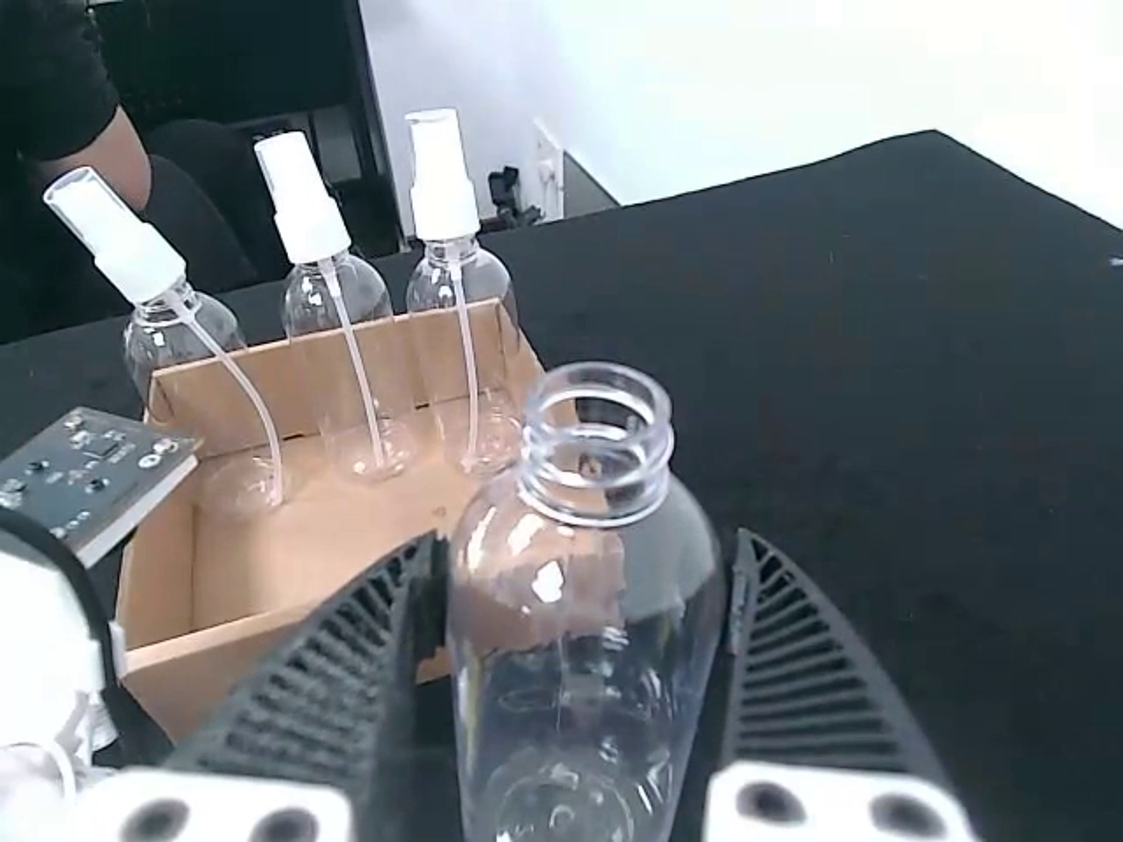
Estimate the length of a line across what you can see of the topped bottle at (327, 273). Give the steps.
Physical span ≈ 13.4 cm
Endpoints: (295, 133), (376, 480)
Span in pixels = √((376 - 295)² + (480 - 133)²) = 356 px
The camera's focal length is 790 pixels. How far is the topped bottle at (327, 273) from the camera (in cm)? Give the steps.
Distance = focal length × physical span / span in pixels = 790 × 13.4 / 356 = 29.7 cm
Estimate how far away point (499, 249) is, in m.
0.458
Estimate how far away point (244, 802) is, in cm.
7.5
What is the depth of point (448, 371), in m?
0.321
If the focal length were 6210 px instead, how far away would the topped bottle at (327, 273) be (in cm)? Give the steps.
Distance = focal length × physical span / span in pixels = 6210 × 13.4 / 356 = 233.7 cm
